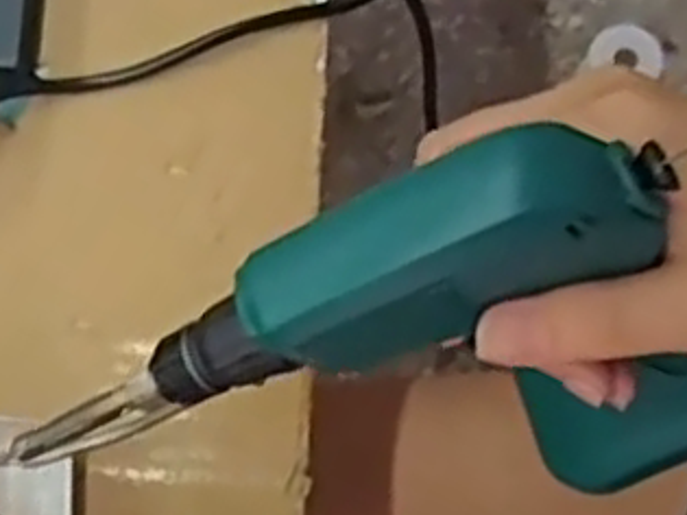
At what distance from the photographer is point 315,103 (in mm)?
416

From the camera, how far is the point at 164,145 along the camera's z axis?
411 mm

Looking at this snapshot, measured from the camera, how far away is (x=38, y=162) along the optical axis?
16.16 inches

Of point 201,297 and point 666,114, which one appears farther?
point 201,297

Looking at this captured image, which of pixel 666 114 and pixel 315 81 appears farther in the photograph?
pixel 315 81

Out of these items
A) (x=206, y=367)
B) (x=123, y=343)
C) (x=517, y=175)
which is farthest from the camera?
(x=123, y=343)

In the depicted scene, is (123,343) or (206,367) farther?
(123,343)

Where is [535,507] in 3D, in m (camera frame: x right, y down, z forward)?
(0.073, 0.095, 0.502)

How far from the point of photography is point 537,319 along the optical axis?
0.31m

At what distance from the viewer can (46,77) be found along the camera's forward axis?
41.5 cm

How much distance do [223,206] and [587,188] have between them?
0.15 metres

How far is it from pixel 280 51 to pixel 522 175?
0.15 metres

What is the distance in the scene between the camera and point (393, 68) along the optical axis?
118.8 cm

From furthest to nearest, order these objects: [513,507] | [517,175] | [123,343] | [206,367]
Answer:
1. [513,507]
2. [123,343]
3. [206,367]
4. [517,175]

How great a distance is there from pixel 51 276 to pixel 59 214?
1.9 cm

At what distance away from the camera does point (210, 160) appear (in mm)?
410

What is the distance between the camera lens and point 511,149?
0.939 feet

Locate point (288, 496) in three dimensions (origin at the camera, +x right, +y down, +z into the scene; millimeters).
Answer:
(-16, 71, 392)

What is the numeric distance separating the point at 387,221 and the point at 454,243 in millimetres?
17

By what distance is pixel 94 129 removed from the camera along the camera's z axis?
1.351 feet

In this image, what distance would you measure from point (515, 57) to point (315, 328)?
3.034 feet

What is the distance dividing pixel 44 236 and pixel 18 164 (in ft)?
0.08

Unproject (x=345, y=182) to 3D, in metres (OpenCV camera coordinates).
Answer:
(0.002, -0.069, 1.196)
